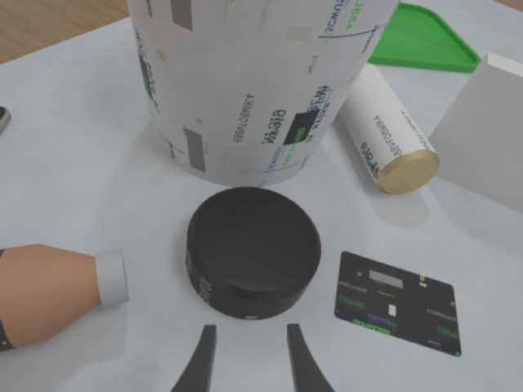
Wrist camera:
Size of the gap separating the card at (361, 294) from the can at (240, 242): 2 centimeters
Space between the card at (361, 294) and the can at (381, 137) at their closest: 7 centimeters
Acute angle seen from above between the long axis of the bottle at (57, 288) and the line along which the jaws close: 18 degrees
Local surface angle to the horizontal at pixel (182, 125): 83 degrees
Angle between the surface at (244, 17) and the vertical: 5 degrees
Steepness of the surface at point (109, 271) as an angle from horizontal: 17 degrees
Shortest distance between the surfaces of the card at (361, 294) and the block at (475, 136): 12 centimeters
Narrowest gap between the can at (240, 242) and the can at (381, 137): 9 centimeters
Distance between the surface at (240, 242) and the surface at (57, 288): 10 centimeters
